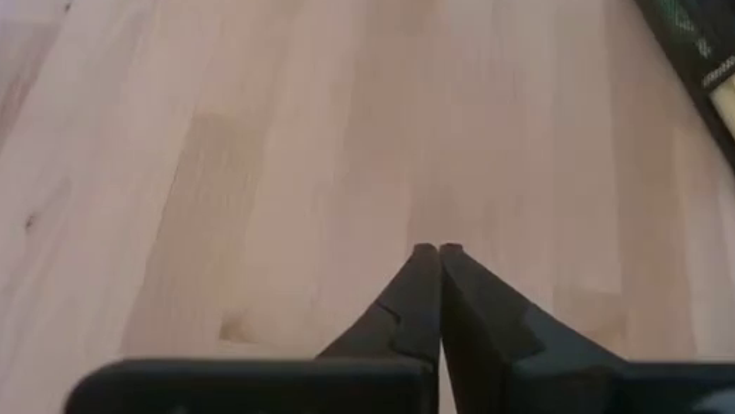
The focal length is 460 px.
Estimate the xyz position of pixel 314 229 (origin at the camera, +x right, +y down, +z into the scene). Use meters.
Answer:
(-0.030, 0.013, 0.272)

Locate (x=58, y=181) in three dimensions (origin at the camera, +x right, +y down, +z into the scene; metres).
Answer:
(-0.171, -0.014, 0.264)

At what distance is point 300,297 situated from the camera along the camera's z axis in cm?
25.7

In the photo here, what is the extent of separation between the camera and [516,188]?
0.976 feet

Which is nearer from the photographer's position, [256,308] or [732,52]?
[256,308]

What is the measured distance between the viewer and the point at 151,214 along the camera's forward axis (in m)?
0.26

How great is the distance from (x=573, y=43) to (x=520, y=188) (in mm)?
137

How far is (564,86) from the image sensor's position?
0.33 m

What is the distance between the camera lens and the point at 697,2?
35.3 centimetres

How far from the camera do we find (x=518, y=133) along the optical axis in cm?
31.2

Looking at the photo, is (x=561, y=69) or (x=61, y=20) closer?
(x=61, y=20)

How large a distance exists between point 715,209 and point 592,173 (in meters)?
0.10

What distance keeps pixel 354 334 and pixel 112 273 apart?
0.23m

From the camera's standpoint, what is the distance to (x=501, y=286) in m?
0.08

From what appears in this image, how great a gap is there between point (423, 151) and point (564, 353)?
0.803ft

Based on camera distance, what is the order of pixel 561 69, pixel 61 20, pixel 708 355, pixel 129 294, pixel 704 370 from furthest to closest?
1. pixel 561 69
2. pixel 61 20
3. pixel 708 355
4. pixel 129 294
5. pixel 704 370

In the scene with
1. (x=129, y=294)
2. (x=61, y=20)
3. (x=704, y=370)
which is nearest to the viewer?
(x=704, y=370)

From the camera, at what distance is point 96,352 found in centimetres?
23.7

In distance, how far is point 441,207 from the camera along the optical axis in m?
0.29

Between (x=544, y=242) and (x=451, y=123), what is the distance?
98mm

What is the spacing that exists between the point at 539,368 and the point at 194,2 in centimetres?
33.4

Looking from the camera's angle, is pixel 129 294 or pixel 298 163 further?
pixel 298 163

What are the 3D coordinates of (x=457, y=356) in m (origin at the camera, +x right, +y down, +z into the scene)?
(0.017, 0.028, 0.086)
